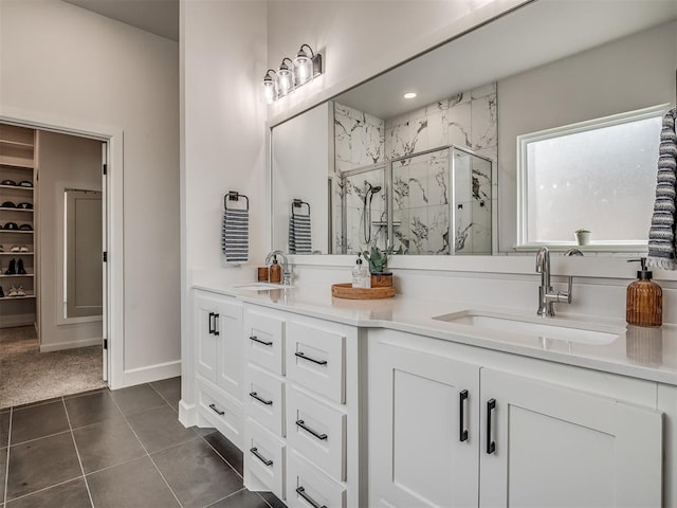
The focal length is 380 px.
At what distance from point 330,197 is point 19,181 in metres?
5.38

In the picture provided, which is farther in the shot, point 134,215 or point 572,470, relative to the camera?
point 134,215

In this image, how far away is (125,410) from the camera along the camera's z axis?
260 centimetres

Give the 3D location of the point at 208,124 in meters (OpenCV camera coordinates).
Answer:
(-0.88, -0.88, 2.58)

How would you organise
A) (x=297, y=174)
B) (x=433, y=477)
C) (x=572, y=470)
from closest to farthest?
1. (x=572, y=470)
2. (x=433, y=477)
3. (x=297, y=174)

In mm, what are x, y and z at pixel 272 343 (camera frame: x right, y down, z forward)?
(-276, 374, 1583)

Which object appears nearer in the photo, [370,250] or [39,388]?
[370,250]

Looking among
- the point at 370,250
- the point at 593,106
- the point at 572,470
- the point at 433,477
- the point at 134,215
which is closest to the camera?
the point at 572,470

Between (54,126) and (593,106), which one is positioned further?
(54,126)

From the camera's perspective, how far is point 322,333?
1353 mm

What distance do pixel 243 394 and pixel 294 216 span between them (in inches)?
50.2

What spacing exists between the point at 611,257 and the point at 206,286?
205 cm

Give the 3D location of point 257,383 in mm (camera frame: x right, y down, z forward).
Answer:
(-357, 571, 1670)

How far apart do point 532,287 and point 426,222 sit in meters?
0.57

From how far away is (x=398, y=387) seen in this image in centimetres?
116

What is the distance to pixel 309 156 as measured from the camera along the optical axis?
8.31ft

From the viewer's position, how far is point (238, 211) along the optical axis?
2680mm

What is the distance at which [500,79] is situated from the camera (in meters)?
1.56

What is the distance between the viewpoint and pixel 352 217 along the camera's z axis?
7.30 ft

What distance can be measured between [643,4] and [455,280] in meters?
1.15

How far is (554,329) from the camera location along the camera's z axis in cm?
129

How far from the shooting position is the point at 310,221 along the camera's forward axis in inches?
100

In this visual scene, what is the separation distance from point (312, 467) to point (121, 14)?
139 inches
